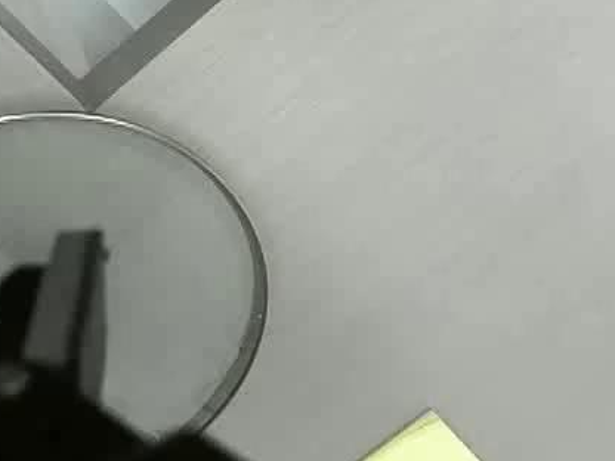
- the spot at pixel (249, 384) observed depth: 61.6 centimetres
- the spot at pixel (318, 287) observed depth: 59.6 centimetres
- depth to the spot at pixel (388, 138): 56.0 centimetres
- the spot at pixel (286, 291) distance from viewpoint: 59.0 centimetres
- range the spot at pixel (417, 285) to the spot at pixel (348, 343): 5.1 centimetres
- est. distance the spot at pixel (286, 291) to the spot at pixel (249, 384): 6.3 centimetres
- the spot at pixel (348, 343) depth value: 62.2 centimetres
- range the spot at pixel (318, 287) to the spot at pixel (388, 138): 9.3 centimetres
